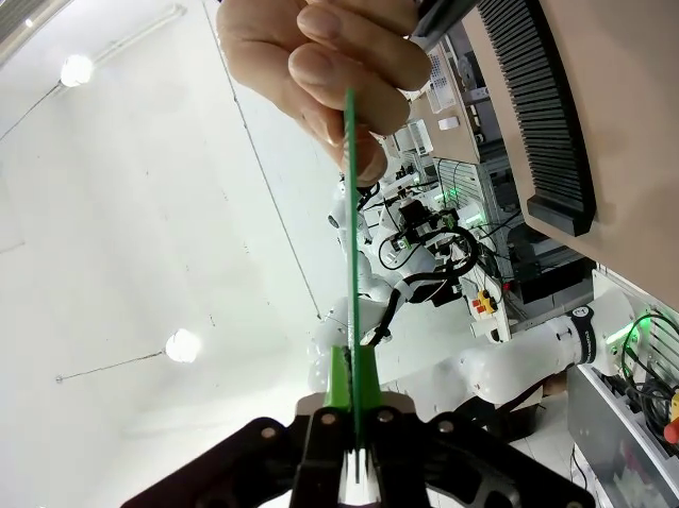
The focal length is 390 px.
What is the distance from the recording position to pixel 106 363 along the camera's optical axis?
467.7 cm

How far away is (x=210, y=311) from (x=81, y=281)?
79.52 inches

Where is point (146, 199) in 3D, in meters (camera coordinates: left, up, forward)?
(2.755, 0.793, 4.952)

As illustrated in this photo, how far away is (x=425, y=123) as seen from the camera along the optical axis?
227.8 centimetres

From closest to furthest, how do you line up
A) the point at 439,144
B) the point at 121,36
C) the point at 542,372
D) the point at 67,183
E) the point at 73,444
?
the point at 542,372 → the point at 439,144 → the point at 73,444 → the point at 121,36 → the point at 67,183

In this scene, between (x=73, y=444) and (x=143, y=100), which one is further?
(x=143, y=100)

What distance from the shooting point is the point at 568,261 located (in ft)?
6.64

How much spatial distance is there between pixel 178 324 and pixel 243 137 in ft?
9.76

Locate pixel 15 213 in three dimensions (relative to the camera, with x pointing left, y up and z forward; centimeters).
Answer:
(428.3, 57.1, 373.0)

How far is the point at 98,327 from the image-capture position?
4.71 meters

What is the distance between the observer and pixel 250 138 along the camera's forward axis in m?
4.86

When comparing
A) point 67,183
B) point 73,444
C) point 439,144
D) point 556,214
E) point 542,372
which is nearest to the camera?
point 556,214

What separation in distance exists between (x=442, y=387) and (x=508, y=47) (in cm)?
65.5

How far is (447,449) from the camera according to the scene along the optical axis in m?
0.09

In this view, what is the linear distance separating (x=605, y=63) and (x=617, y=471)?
0.94 m

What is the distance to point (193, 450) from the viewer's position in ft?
13.10

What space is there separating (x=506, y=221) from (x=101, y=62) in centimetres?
566.8

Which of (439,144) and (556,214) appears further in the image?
(439,144)

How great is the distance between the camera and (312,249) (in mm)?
5359

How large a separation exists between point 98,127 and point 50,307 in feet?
8.68

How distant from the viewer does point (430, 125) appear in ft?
7.05

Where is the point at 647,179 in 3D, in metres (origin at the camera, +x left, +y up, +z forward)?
(-0.365, 0.092, 0.343)

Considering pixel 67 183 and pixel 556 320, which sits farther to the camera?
pixel 67 183
